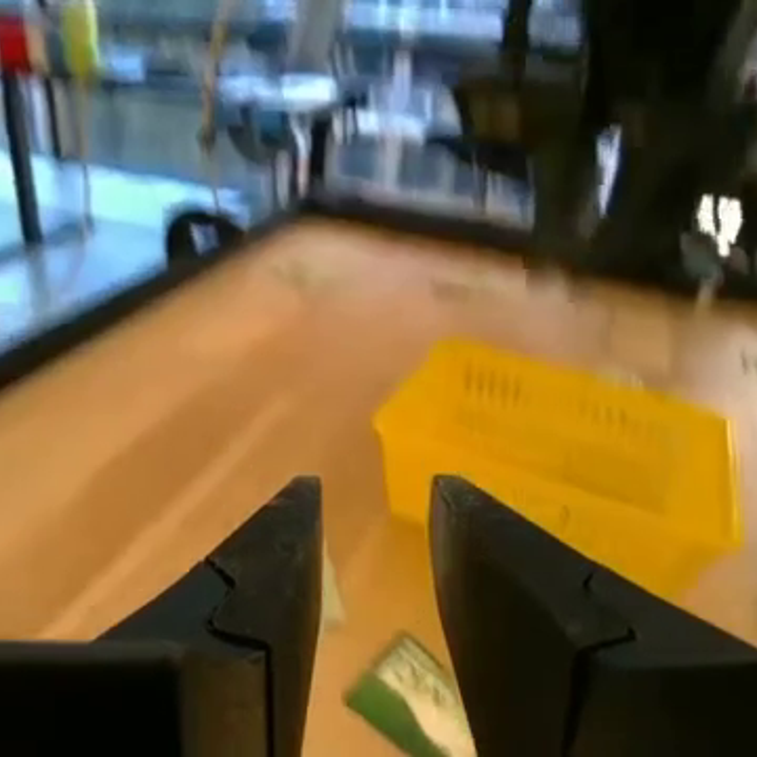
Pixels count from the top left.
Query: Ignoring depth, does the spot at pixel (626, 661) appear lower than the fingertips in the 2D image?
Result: Yes.
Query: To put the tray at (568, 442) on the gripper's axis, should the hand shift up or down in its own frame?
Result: You'd move down.
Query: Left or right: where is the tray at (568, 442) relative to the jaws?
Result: I'd say right.
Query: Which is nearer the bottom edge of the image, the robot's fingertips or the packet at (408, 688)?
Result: The packet at (408, 688) is nearer the bottom of the image than the robot's fingertips.
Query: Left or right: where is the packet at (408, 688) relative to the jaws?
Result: I'd say right.
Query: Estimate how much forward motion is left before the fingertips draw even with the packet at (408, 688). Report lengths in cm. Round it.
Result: 10 cm or so.
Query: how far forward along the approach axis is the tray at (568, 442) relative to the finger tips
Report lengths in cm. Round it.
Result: The tray at (568, 442) is 24 cm ahead.
